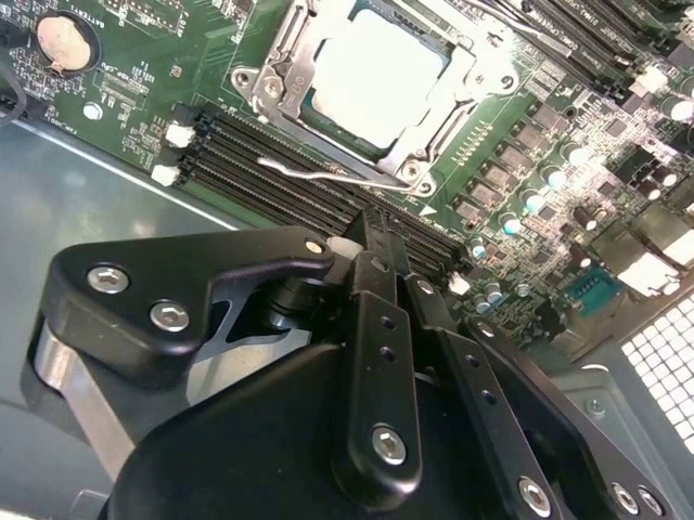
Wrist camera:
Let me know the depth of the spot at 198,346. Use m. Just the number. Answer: 0.069
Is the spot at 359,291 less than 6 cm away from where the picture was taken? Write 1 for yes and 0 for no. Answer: 0
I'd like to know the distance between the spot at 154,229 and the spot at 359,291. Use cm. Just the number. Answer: 12.7
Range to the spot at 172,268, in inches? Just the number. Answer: 3.1
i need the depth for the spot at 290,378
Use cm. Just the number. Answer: 7.5
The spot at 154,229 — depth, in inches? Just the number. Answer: 7.5
